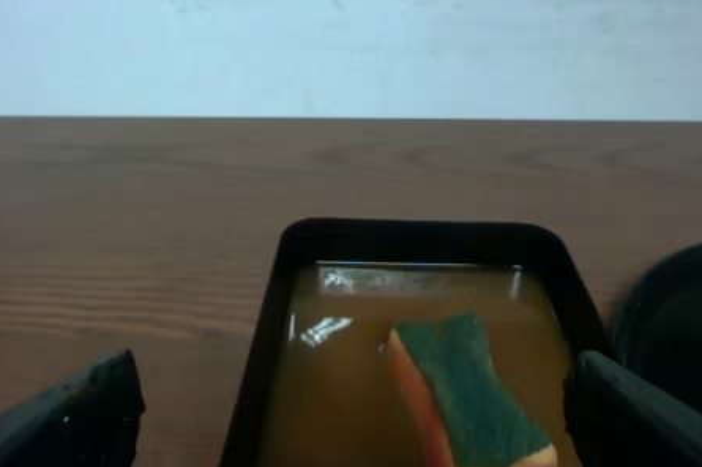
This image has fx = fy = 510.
In the wrist cam view, is the sponge up or down from where the gripper points, and by how much?
[1] down by 12.3 cm [2] up by 12.3 cm
[1]
From the wrist camera, does the sponge show up left or right of the gripper?
[1] right [2] left
[1]
Along the gripper's pointing direction, would the sponge lie beyond a 4.2 cm advance?
[1] No [2] Yes
[2]
